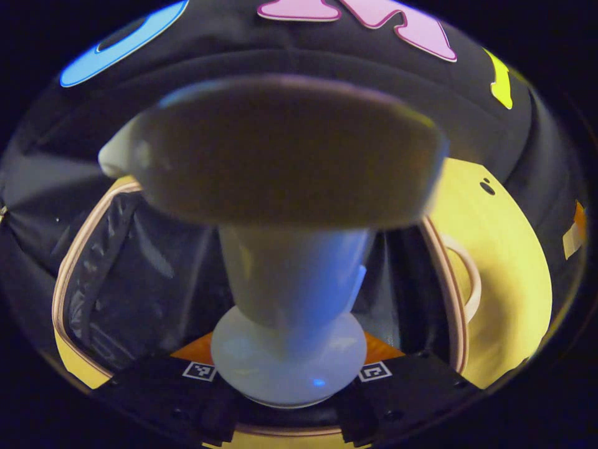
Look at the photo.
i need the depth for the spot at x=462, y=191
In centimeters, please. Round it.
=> 37
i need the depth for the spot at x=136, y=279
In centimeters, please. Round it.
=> 18
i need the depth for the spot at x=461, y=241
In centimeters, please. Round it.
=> 27
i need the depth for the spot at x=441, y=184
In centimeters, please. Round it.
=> 38
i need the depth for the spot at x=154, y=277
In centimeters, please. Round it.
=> 18
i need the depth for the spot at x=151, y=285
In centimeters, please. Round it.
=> 17
